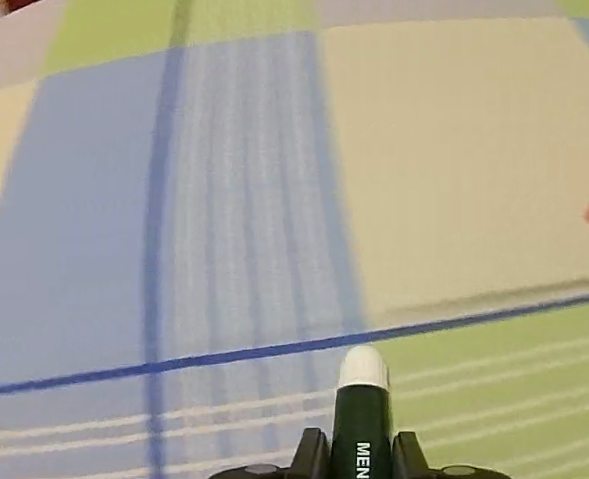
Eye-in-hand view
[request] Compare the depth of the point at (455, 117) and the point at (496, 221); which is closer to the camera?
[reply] The point at (496, 221).
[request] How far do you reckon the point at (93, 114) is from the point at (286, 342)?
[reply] 149 mm.
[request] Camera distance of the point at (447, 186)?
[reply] 218 mm.
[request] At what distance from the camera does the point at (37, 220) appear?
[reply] 223 mm.
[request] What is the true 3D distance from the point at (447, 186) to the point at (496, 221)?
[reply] 24 mm.
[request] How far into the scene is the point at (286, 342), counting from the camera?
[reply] 185 mm.
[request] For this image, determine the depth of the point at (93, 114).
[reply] 258 mm.
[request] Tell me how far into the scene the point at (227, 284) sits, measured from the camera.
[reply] 199 mm.
